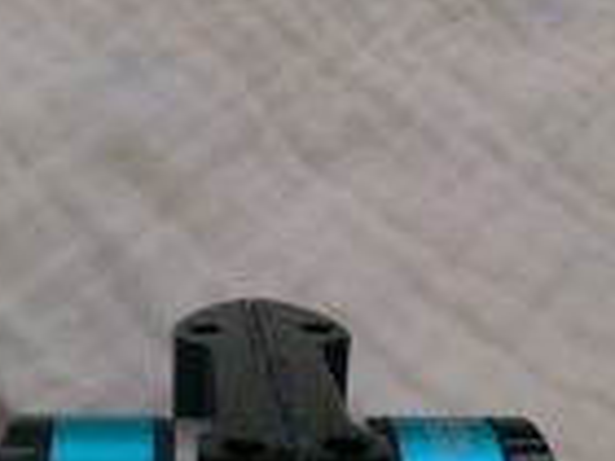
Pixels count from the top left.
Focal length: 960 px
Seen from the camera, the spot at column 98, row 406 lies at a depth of 10.6 cm.
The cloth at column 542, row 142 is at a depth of 17.6 cm.
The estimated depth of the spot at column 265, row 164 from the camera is 15.4 cm.
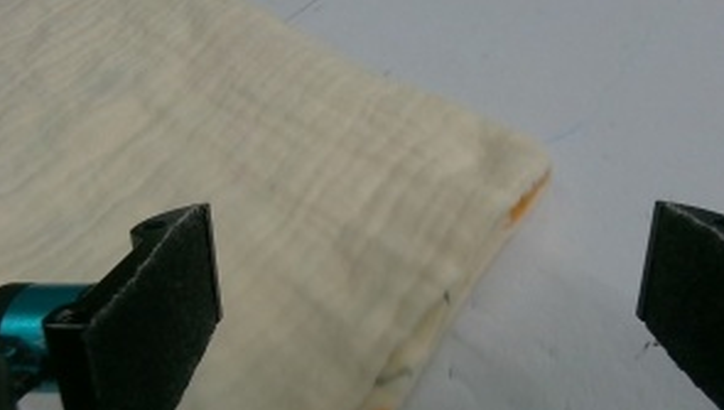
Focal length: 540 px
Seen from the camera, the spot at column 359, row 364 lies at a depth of 14.4 cm.
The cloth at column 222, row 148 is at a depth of 19.7 cm.
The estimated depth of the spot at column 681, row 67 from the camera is 20.2 cm.
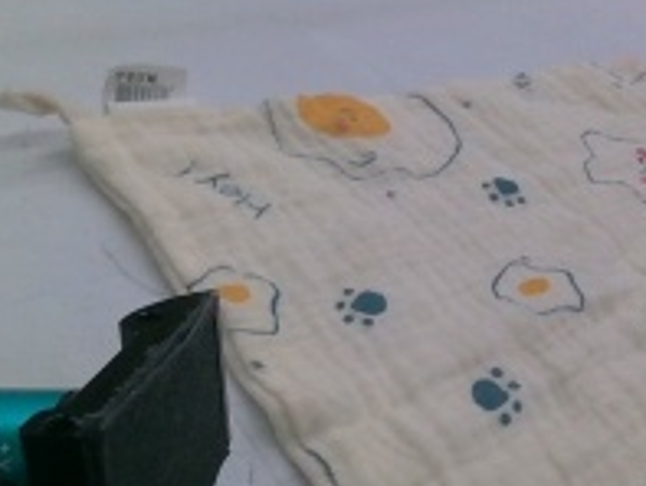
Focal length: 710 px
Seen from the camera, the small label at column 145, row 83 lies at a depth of 29.2 cm.
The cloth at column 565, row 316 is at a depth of 21.1 cm.
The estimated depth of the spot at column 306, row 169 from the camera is 25.9 cm.
